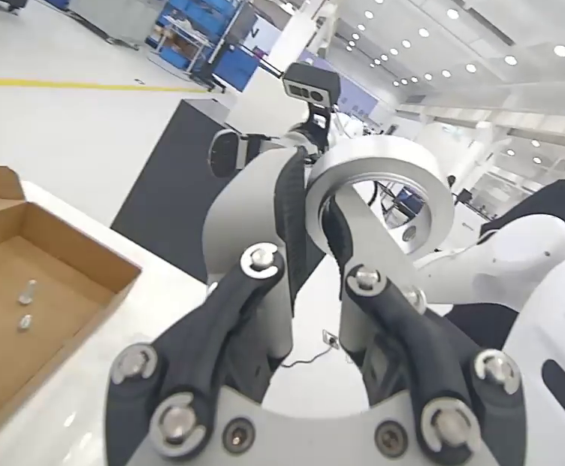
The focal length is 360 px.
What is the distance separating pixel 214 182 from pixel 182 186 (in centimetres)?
12.1

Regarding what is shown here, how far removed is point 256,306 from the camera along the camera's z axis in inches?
3.38

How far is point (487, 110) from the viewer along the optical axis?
23.243 feet

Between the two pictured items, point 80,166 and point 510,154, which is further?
point 510,154

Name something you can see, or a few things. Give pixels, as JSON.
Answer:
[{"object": "large metal ring", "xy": [385, 158]}]

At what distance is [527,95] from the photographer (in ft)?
21.307

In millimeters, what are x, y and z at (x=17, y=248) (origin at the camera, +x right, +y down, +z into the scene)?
(-424, 24, 602)

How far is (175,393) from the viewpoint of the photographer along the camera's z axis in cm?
7.0

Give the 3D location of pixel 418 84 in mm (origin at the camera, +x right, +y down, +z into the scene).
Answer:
(2996, -3262, 7381)

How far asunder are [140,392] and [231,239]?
0.138ft

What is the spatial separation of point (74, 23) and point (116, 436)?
255.69 inches

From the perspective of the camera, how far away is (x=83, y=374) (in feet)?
1.665

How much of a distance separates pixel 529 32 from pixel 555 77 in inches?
47.88

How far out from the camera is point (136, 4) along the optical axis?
204.32 inches

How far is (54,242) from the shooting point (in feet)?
2.041

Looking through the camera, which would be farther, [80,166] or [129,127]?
[129,127]

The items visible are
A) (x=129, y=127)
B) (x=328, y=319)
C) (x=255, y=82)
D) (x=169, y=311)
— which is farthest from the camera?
(x=129, y=127)

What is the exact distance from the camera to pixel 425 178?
0.115 m
